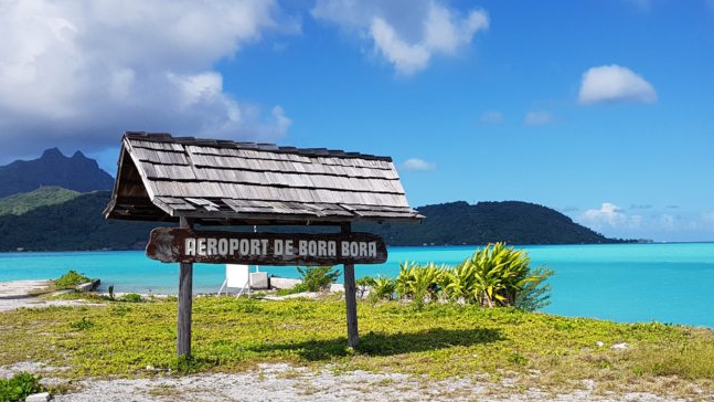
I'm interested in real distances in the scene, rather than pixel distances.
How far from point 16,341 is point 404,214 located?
28.2 feet

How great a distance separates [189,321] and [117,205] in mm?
2774

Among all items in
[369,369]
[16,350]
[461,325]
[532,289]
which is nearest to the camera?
[369,369]

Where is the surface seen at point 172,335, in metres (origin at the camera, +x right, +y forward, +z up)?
(-3.96, 14.67, -2.93)

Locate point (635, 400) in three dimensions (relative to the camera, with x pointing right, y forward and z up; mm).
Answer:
(3602, 8115, -2583)

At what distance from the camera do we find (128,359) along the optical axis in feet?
38.0

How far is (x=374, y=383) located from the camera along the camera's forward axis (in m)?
9.49

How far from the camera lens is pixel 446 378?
9.77m

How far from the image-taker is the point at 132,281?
49941 mm

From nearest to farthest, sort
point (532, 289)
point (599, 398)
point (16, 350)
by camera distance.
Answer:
point (599, 398) < point (16, 350) < point (532, 289)

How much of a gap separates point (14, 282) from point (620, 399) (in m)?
36.9

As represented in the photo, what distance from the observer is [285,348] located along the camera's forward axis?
12.6m

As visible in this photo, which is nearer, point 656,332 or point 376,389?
point 376,389

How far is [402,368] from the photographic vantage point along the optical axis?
10.6m

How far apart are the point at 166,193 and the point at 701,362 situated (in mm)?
8754

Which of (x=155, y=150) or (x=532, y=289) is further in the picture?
(x=532, y=289)

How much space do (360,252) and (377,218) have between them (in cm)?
70

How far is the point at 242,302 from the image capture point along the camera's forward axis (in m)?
21.8

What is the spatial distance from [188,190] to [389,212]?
3.53 metres

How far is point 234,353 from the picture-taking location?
38.7 feet

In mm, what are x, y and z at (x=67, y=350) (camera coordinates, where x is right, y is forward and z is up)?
(-5418, 12961, -2844)

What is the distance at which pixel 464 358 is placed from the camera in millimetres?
11295

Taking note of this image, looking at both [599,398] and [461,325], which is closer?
[599,398]
